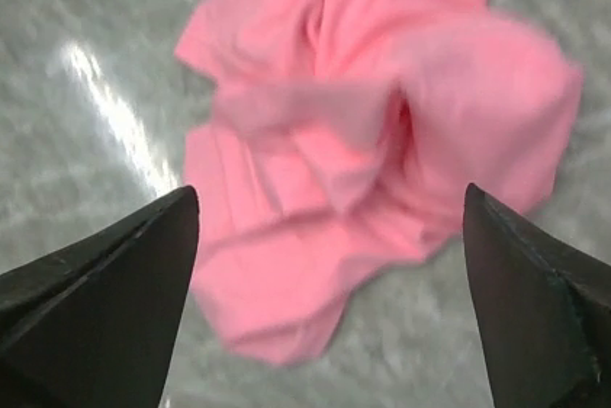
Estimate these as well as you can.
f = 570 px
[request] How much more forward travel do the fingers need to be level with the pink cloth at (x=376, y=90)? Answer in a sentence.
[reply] The approach-axis offset between the TCP and the pink cloth at (x=376, y=90) is 9.9 cm.
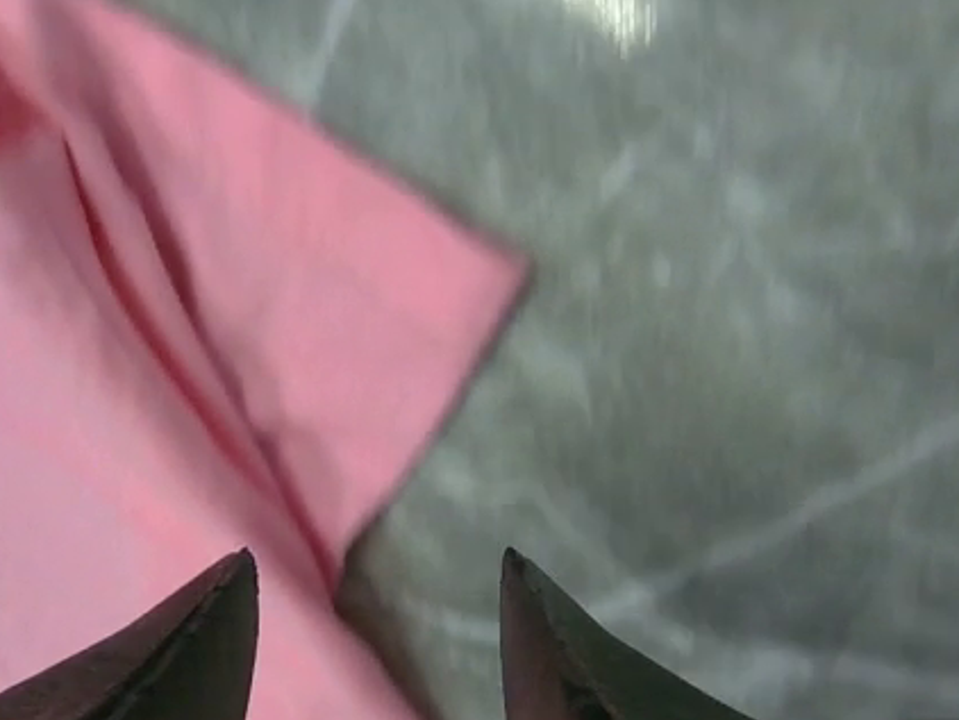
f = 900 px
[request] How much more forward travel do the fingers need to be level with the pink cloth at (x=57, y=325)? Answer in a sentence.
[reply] The approach-axis offset between the TCP and the pink cloth at (x=57, y=325) is 7.1 cm.
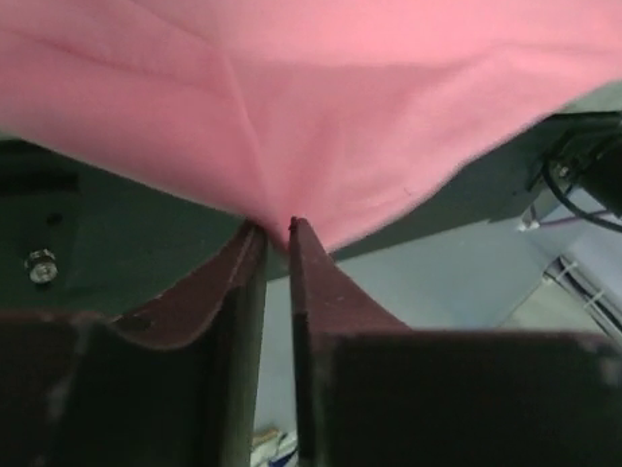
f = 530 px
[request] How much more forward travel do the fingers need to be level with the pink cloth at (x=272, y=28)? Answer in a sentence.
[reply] The approach-axis offset between the TCP and the pink cloth at (x=272, y=28) is 8.6 cm.
